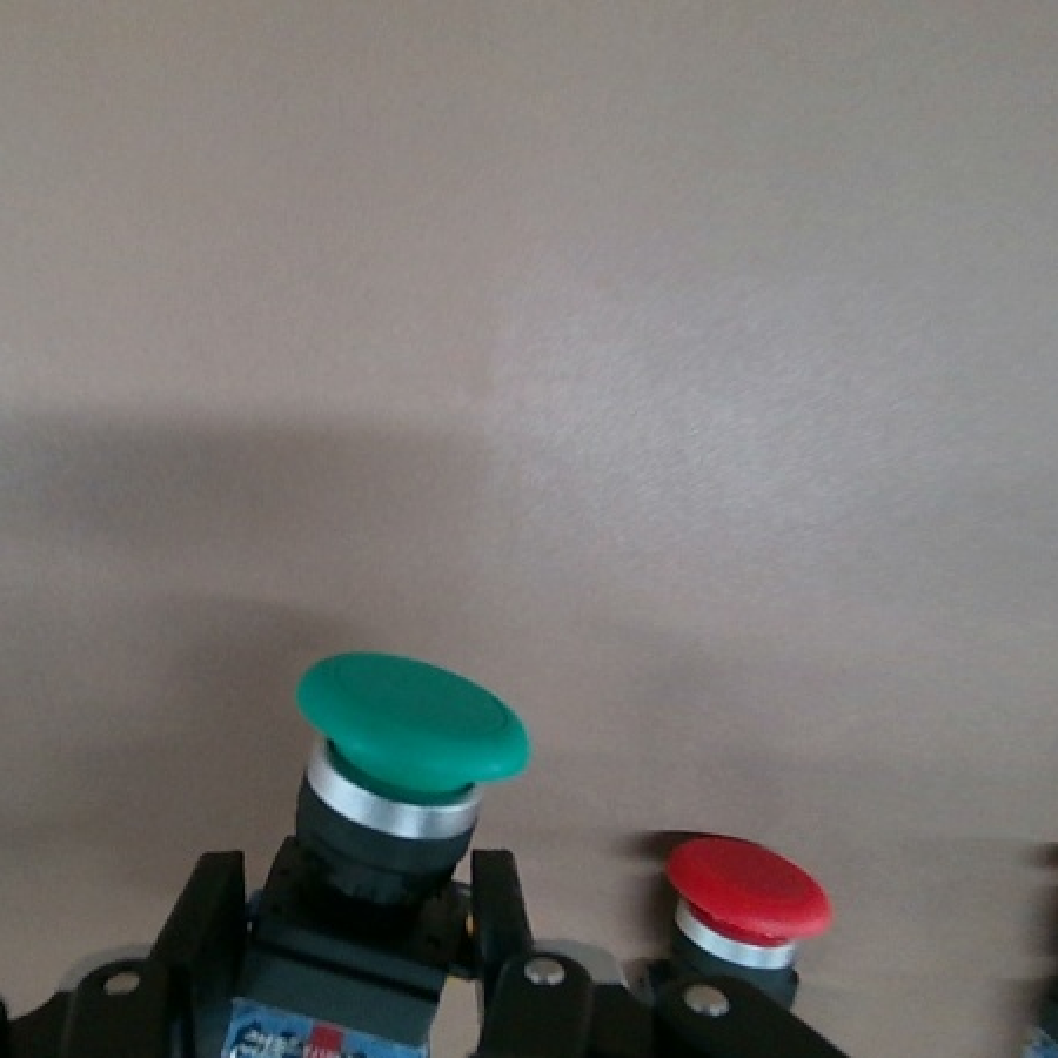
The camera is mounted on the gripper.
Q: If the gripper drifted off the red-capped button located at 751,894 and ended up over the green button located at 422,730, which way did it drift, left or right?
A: Left
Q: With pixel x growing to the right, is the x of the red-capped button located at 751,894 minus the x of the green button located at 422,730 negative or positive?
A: Positive
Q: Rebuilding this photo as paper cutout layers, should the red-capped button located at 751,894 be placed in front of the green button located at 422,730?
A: No
